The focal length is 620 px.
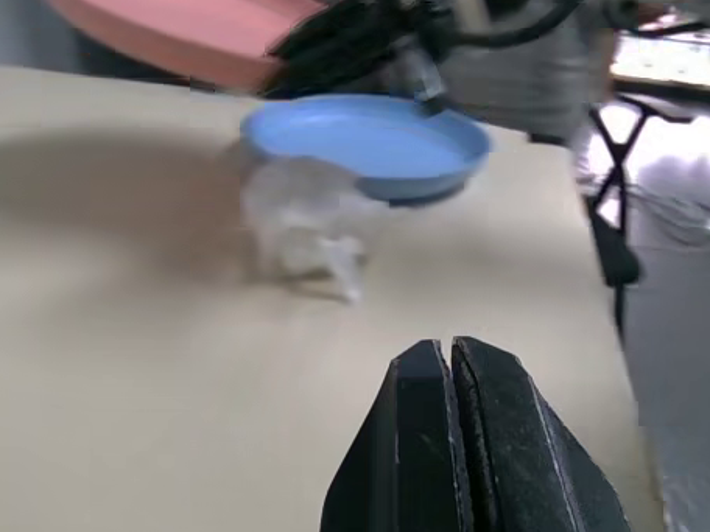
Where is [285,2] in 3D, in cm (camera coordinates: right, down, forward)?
(-4.9, -18.9, 45.5)

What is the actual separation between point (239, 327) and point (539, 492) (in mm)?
249

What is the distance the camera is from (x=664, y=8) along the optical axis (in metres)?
0.322

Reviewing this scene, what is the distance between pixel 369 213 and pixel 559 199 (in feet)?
0.630

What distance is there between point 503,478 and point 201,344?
23.9cm

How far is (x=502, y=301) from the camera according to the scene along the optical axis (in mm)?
330

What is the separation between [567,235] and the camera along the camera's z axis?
1.342 ft

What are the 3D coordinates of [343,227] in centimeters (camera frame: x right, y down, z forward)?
(-0.6, -2.0, 32.7)

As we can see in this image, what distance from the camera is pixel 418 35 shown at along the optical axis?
0.281 metres

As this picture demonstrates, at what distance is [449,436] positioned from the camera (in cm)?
6.8

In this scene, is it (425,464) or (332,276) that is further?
(332,276)

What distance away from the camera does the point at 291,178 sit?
338 mm

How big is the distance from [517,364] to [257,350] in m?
0.215

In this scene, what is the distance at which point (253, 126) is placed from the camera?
48.4 cm

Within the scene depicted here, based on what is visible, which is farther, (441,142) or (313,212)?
(441,142)

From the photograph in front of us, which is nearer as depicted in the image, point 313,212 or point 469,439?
point 469,439

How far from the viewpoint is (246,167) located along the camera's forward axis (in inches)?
18.52

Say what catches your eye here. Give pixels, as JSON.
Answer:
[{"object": "light-blue round plate", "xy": [366, 143]}]
